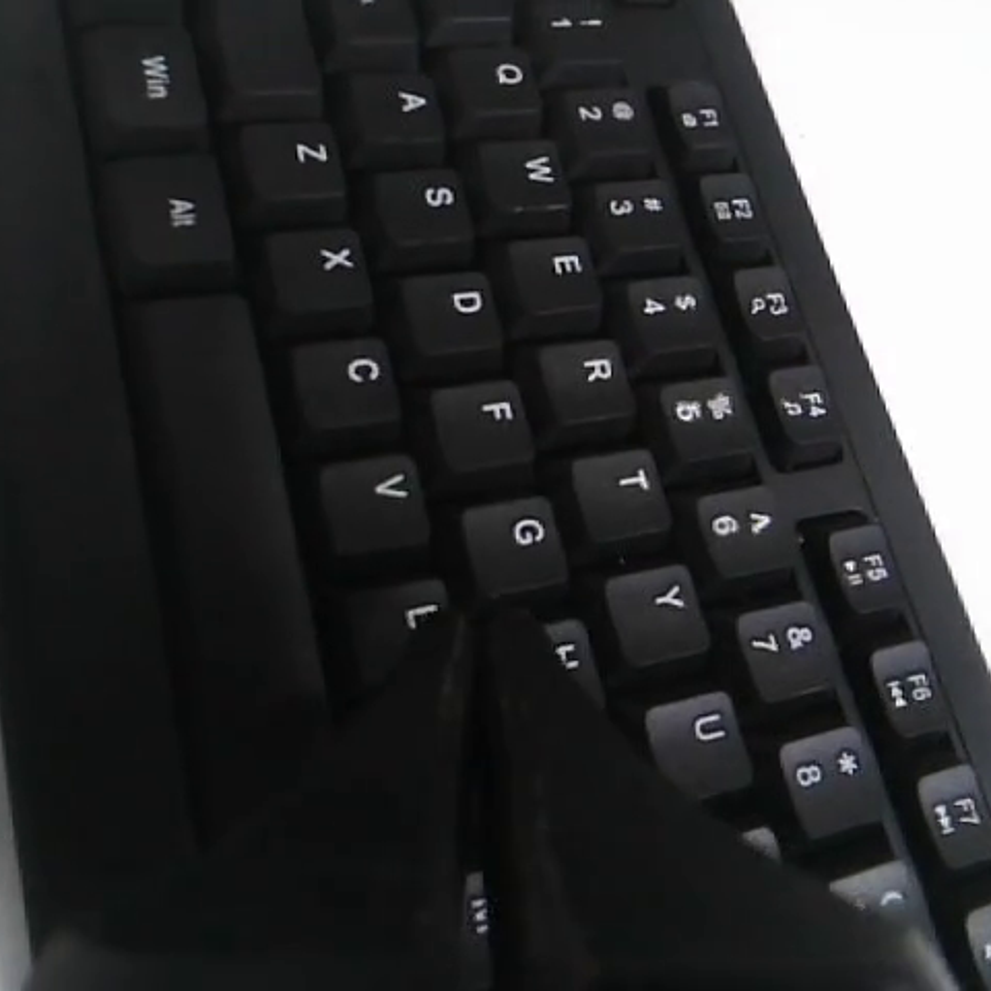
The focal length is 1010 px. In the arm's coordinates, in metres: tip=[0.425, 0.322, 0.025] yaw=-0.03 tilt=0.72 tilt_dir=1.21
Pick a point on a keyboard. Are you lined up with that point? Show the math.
Keyboard: pixel (387, 314)
Going straight down, the gripper lands at: (435, 745)
Error right in the image ≈ -0.008 m
Error up in the image ≈ 0.065 m
Image right, in the arm's axes = (cos(yaw), sin(yaw)) = (cos(-0.03), sin(-0.03)) = (1.000, -0.030)
Image up, in the arm's axes = (-sin(yaw), cos(yaw)) = (0.030, 1.000)
Move = error right * image right + error up * image up = -0.008 * (1.000, -0.030) + 0.065 * (0.030, 1.000) = (-0.006, 0.065) m
Goal = tip + move = (0.425, 0.322) + (-0.006, 0.065) = (0.419, 0.387) m
Length of the move = sqrt((-0.006)^2 + 0.065^2) = 0.065 m
Lined up (within 0.02 m)? 0.065 >= 0.02, so no
